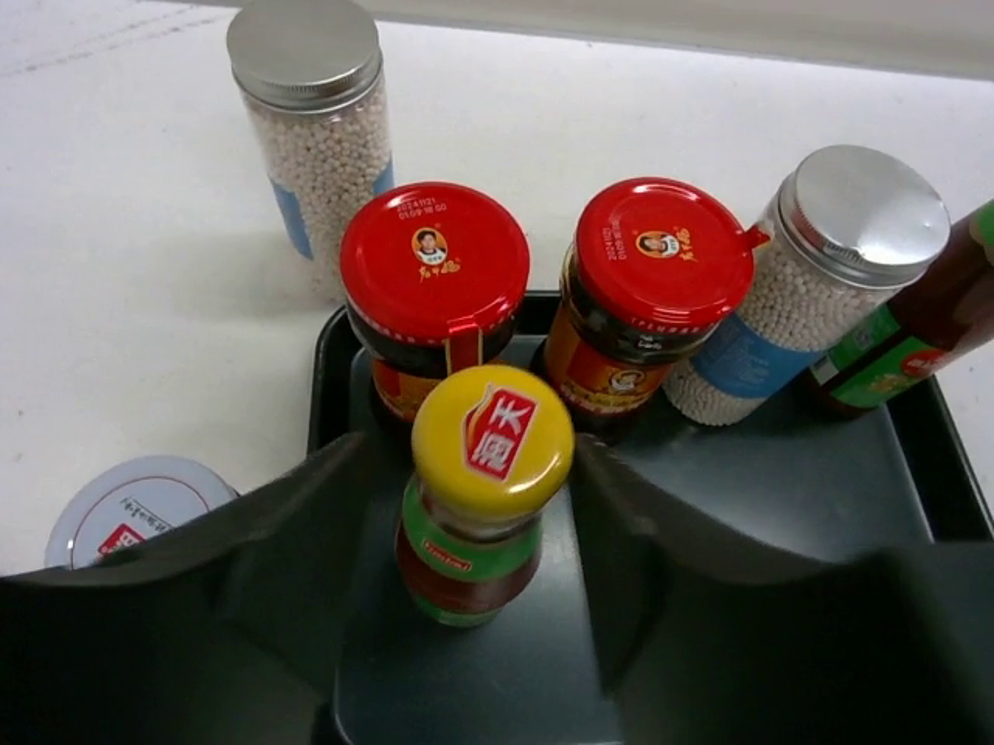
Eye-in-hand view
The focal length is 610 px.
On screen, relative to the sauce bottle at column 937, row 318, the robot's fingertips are lower.
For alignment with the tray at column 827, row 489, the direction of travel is right.
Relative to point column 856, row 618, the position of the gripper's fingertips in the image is higher.
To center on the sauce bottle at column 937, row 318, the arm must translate right.
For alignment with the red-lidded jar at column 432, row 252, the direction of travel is left.
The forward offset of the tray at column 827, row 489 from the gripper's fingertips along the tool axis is 8.0 cm.
